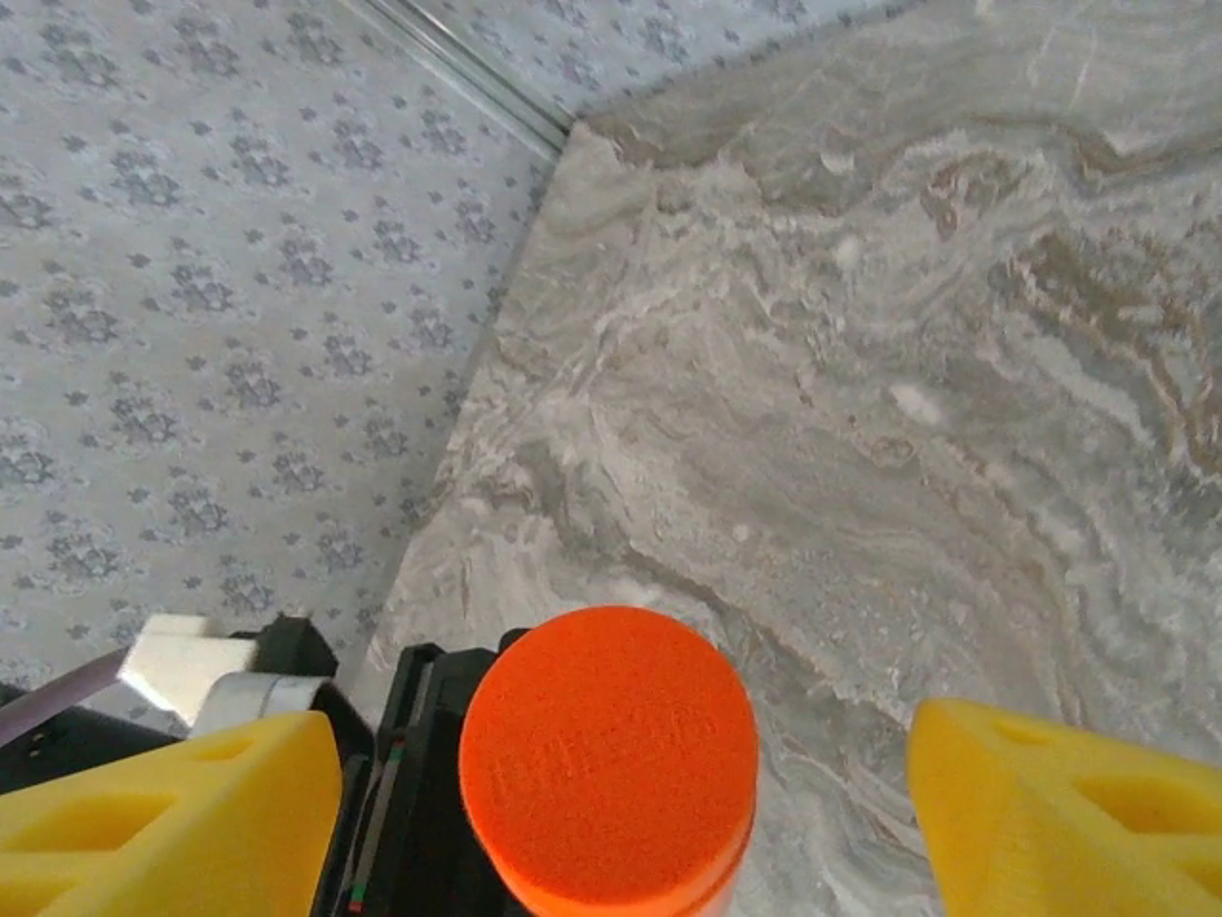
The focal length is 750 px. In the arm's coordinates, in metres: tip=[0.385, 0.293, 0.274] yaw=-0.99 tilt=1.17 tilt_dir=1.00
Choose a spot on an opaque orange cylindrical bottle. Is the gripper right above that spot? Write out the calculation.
Opaque orange cylindrical bottle: pixel (608, 753)
Spot straight below the gripper: (775, 771)
Error right in the picture ≈ -0.021 m
Error up in the picture ≈ 0.003 m
Picture right, in the arm's axes = (cos(yaw), sin(yaw)) = (cos(-0.99), sin(-0.99)) = (0.549, -0.836)
Picture up, in the arm's axes = (-sin(yaw), cos(yaw)) = (0.836, 0.549)
Move = error right × picture right + error up × picture up = -0.021 × (0.549, -0.836) + 0.003 × (0.836, 0.549) = (-0.009, 0.019) m
Goal = tip + move = (0.385, 0.293) + (-0.009, 0.019) = (0.376, 0.312) m
Length of the move = √((-0.009)² + 0.019²) = 0.021 m
Lined up (within 0.02 m)? 0.021 ≥ 0.02, so no
